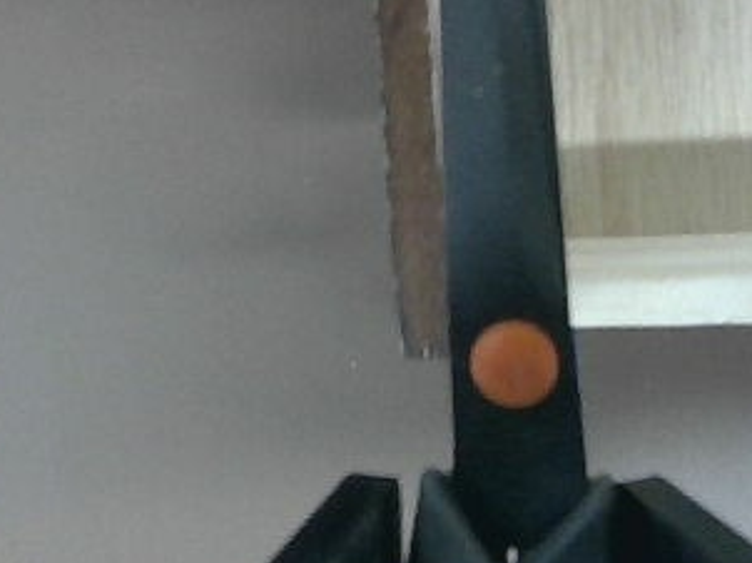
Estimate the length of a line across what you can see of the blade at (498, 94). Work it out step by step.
Real size ≈ 1.3 cm
Edges: (443, 97), (548, 93)
Size in pixels = √((548 - 443)² + (97 - 93)²) = 105 px
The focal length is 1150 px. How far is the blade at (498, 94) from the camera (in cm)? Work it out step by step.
Distance from the camera = focal length · real size / size in pixels = 1150 · 1.3 / 105 = 14.2 cm
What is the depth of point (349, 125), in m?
0.368
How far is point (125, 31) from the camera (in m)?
0.371
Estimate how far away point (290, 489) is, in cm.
37.8
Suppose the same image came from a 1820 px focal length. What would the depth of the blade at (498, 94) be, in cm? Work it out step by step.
Distance from the camera = focal length · real size / size in pixels = 1820 · 1.3 / 105 = 22.5 cm
